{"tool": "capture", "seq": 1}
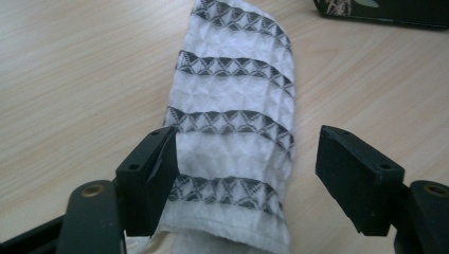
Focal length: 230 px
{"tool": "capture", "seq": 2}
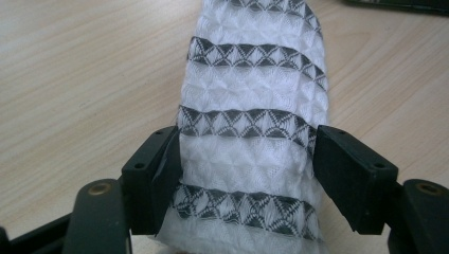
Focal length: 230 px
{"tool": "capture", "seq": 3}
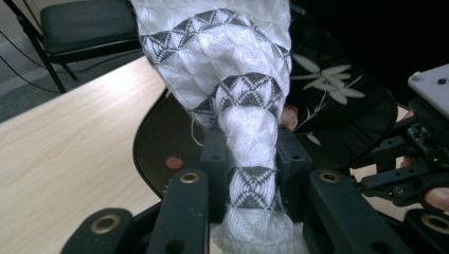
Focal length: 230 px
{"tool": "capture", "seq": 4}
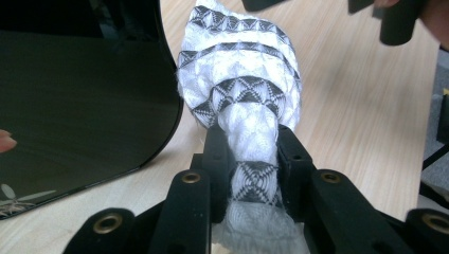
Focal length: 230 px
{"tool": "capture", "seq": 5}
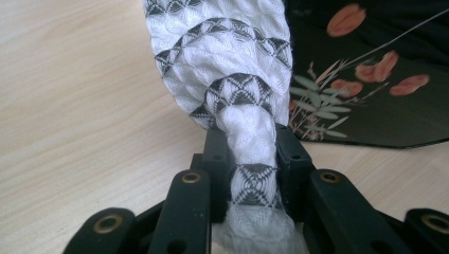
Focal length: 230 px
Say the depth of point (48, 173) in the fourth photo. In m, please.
0.150m.
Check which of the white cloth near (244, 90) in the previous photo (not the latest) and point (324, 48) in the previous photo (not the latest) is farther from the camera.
Point (324, 48) in the previous photo (not the latest).
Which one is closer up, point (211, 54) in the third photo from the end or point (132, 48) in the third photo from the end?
Point (211, 54) in the third photo from the end.
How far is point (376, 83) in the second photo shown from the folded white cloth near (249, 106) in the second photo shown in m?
0.091m.
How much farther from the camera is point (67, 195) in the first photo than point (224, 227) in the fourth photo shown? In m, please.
0.056m.
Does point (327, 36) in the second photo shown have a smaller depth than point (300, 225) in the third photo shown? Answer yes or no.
No.
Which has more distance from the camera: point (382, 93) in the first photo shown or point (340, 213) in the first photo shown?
Point (382, 93) in the first photo shown.
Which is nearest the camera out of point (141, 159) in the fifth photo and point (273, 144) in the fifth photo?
Point (273, 144) in the fifth photo.
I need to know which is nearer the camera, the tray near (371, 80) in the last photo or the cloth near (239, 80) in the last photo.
The cloth.
